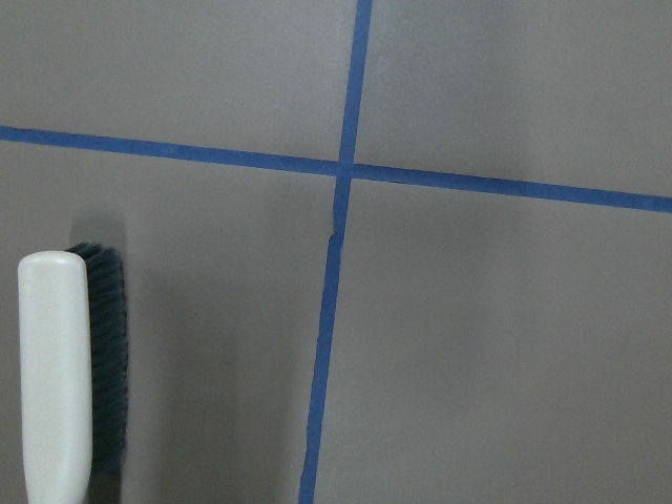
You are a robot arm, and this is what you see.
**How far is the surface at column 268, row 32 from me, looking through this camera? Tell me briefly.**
Depth: 33.1cm.

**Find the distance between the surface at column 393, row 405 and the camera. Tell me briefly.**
Approximately 32.3cm.

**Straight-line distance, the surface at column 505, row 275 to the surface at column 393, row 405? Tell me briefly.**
Around 11.4cm, point to point.

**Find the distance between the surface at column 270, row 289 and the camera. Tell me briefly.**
32.8cm.

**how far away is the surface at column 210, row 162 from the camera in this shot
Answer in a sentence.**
It's about 33.1cm away.

